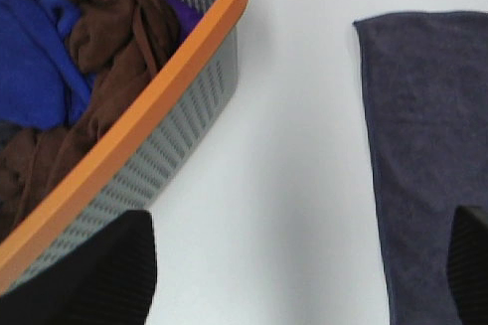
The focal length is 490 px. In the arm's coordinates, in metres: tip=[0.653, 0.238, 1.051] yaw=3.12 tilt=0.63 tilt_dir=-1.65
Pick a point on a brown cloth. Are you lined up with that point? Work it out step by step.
Brown cloth: at (122, 39)
Going straight down, the gripper lands at: (276, 248)
Error right in the picture ≈ -0.129 m
Error up in the picture ≈ 0.161 m
Picture right, in the arm's axes = (cos(yaw), sin(yaw)) = (cos(3.12), sin(3.12)) = (-1.000, 0.022)
Picture up, in the arm's axes = (-sin(yaw), cos(yaw)) = (-0.022, -1.000)
Move = error right × picture right + error up × picture up = -0.129 × (-1.000, 0.022) + 0.161 × (-0.022, -1.000) = (0.125, -0.164) m
Goal = tip + move = (0.653, 0.238) + (0.125, -0.164) = (0.778, 0.074) m
Length of the move = √(0.125² + (-0.164)²) = 0.206 m
Lined up (within 0.02 m)? 0.206 ≥ 0.02, so no
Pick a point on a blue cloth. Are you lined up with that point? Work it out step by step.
Blue cloth: at (37, 88)
Going straight down, the gripper lands at: (276, 248)
Error right in the picture ≈ -0.191 m
Error up in the picture ≈ 0.119 m
Picture right, in the arm's axes = (cos(yaw), sin(yaw)) = (cos(3.12), sin(3.12)) = (-1.000, 0.022)
Picture up, in the arm's axes = (-sin(yaw), cos(yaw)) = (-0.022, -1.000)
Move = error right × picture right + error up × picture up = -0.191 × (-1.000, 0.022) + 0.119 × (-0.022, -1.000) = (0.188, -0.123) m
Goal = tip + move = (0.653, 0.238) + (0.188, -0.123) = (0.841, 0.115) m
Length of the move = √(0.188² + (-0.123)²) = 0.225 m
Lined up (within 0.02 m)? 0.225 ≥ 0.02, so no
